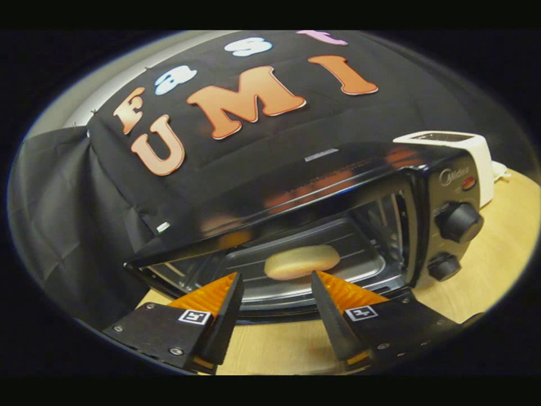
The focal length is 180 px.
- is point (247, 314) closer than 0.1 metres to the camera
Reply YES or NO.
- NO
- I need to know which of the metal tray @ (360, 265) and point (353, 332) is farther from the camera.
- the metal tray @ (360, 265)
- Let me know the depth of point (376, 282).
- 15.2 centimetres
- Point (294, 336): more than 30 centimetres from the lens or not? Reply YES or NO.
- NO
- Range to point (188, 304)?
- 8.6 centimetres
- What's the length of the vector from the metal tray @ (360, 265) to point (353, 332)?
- 13.9 centimetres
